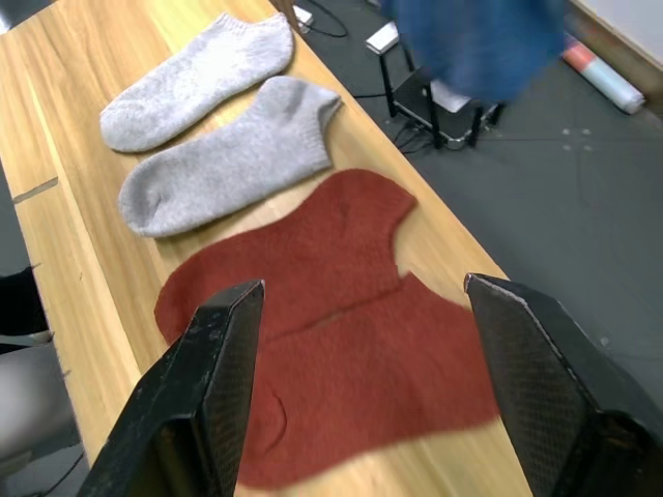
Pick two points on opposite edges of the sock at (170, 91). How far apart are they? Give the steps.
Physical span: about 19.3 cm
Edge pixels: (102, 134), (286, 21)
Span in the image = sqrt((286 - 102)^2 + (134 - 21)^2) = 216 px
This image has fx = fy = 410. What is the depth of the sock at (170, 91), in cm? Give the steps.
Distance from the camera = focal length * physical span / span in the image = 410 * 19.3 / 216 = 36.6 cm
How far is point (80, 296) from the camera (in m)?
0.317
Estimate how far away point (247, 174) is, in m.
0.320
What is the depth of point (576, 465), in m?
0.061
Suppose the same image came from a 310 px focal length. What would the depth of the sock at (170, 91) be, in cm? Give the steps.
Distance from the camera = focal length * physical span / span in the image = 310 * 19.3 / 216 = 27.7 cm
